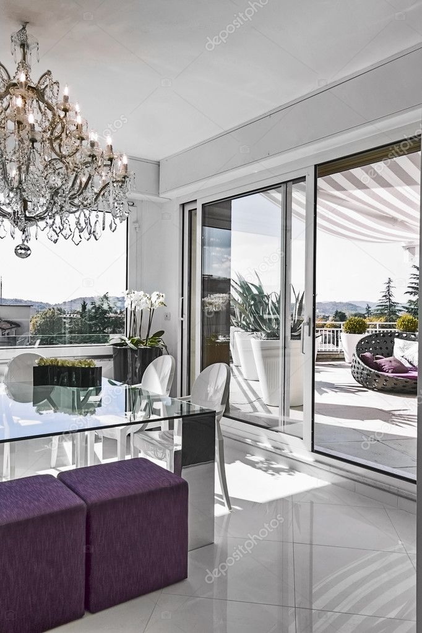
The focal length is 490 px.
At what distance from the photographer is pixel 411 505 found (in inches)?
119

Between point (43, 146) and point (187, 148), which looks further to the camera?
point (187, 148)

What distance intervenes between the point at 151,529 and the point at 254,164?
2.99m

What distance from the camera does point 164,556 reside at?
7.13 ft

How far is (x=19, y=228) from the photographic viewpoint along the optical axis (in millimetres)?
2699

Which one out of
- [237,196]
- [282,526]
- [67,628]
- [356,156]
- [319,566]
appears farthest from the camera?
[237,196]

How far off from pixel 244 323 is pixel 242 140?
5.30 ft

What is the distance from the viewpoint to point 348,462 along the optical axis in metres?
3.48

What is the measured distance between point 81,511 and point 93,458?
1.50 m

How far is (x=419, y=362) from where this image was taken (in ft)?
3.62

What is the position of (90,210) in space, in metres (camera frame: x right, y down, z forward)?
(-0.72, -0.63, 2.89)

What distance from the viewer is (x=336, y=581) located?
2.24 m

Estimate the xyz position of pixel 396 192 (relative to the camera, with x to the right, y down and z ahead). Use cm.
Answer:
(125, -84, 328)

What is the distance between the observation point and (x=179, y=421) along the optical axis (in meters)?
2.48

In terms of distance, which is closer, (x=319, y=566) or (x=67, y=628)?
(x=67, y=628)

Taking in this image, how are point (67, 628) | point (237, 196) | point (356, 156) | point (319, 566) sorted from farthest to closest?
point (237, 196), point (356, 156), point (319, 566), point (67, 628)

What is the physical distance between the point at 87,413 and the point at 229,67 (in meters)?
2.30

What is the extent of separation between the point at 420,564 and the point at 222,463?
2015 millimetres

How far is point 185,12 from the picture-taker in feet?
8.31

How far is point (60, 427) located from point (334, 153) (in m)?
2.72

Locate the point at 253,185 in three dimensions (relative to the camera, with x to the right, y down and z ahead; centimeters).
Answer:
(38, -117, 436)

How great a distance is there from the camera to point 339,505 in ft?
10.4

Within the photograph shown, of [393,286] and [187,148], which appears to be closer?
[393,286]
